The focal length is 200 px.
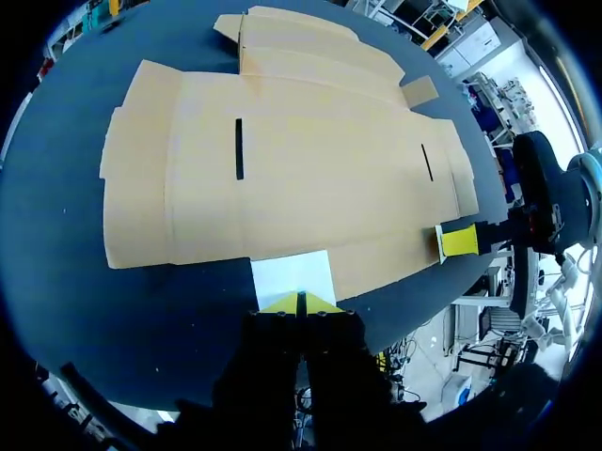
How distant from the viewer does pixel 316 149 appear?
0.137 metres

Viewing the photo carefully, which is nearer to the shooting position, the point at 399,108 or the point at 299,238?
the point at 299,238

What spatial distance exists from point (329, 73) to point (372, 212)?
15.1cm

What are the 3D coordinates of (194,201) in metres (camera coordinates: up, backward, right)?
(0.011, -0.102, -0.063)

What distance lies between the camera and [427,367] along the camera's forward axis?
1.046 meters

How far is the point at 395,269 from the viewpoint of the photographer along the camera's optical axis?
0.136 metres

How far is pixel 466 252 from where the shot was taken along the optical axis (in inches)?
4.71

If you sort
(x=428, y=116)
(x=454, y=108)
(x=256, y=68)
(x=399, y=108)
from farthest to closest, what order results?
(x=454, y=108)
(x=428, y=116)
(x=399, y=108)
(x=256, y=68)

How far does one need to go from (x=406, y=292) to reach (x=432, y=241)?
0.058 metres

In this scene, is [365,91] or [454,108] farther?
[454,108]

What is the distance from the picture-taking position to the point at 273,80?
5.48 inches

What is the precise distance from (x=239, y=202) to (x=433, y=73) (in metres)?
0.568

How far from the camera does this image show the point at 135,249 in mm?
85

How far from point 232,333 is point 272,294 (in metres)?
0.034

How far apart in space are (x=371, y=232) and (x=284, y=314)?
8.7 cm

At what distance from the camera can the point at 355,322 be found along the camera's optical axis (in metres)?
0.076

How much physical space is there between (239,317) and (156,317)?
5.2 cm

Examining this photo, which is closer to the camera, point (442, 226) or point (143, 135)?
point (143, 135)

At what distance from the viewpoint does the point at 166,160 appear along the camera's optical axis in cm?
9.9

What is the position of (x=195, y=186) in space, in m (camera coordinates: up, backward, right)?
(0.020, -0.104, -0.063)

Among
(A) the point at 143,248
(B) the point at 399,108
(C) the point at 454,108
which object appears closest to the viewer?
(A) the point at 143,248

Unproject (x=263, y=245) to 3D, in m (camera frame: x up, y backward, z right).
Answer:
(-0.014, -0.111, -0.022)

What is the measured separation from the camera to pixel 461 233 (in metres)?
0.122
